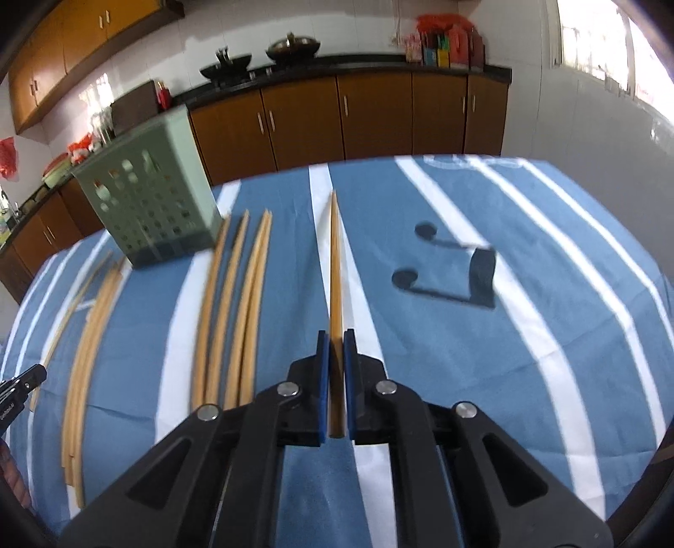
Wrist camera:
Calculate the distance from the surface at <479, 113> to the surface at <434, 167>. Tell me briefly. Answer: Estimated: 1456 millimeters.
Estimate the camera's range to the surface at <275, 226>. Answer in a sentence. Answer: The surface at <275, 226> sits about 265 millimeters away.
What distance is the surface at <204, 165> from the camera at? Tell me briefly. Answer: Approximately 1184 millimeters.
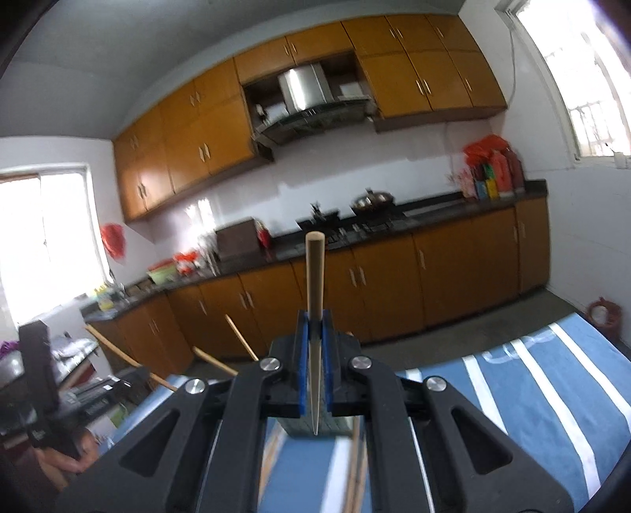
Calculate the distance from the surface at <184, 139> to the surface at <334, 425>. Tell me briefly. Answer: Estimated: 2109 millimeters.
Estimate the camera's range to the surface at <184, 139>. Answer in a sentence. Answer: The surface at <184, 139> sits about 1622 millimeters away.
What distance is the surface at <276, 178> from the camera at? Tell me briefly. Answer: Approximately 1968 millimeters.
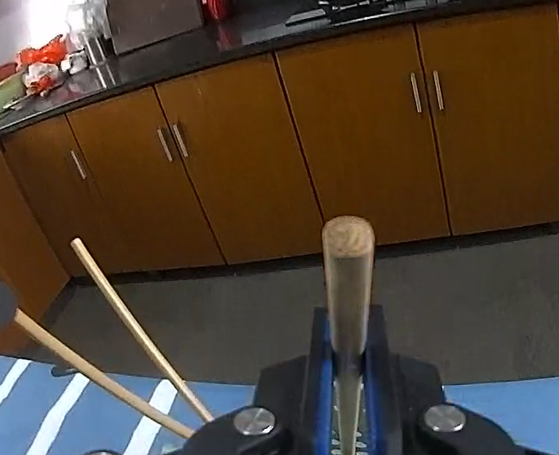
Calculate the distance from the surface at <2, 380> to the surface at <295, 409>. Tell me briefly. Answer: Estimated: 667 millimeters.
Estimate the camera's range to the surface at <82, 99>. Answer in a sentence. Answer: The surface at <82, 99> sits about 1502 millimeters away.
What distance is the surface at <356, 42> from the camera at? Tell me briefly. Answer: Approximately 1214 millimeters.
